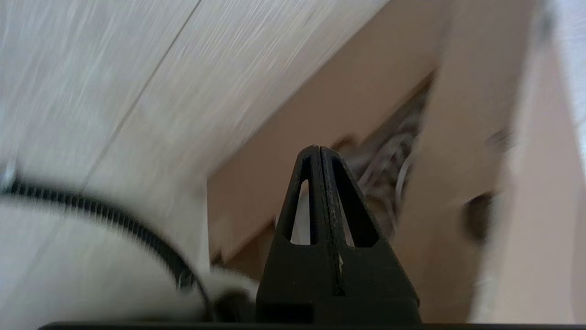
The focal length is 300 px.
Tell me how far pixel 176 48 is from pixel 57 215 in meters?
0.247

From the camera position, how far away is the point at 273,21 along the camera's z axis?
10.81 inches

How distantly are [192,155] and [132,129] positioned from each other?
0.220ft

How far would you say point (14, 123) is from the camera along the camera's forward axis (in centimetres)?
27.2

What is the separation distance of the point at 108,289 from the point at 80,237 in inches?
4.35

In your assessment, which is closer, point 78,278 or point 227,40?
point 227,40

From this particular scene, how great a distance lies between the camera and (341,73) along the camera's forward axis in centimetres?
26.4

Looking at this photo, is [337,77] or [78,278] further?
[78,278]

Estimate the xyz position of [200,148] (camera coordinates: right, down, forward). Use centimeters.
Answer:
(-10.4, -2.3, 33.6)

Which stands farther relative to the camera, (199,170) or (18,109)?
(199,170)

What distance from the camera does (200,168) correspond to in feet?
1.158

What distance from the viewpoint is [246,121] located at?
328 millimetres

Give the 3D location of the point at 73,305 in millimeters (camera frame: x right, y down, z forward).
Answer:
(-318, 197, 427)

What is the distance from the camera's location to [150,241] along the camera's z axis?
1.067 feet

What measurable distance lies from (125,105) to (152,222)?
16.3 centimetres

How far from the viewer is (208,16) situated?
0.258 metres

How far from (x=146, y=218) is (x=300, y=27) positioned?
292 mm

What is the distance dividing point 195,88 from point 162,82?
31 mm

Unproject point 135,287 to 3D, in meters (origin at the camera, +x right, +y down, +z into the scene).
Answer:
(-0.235, 0.177, 0.442)

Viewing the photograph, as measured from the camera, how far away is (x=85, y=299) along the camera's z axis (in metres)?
0.428

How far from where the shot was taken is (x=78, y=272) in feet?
1.306
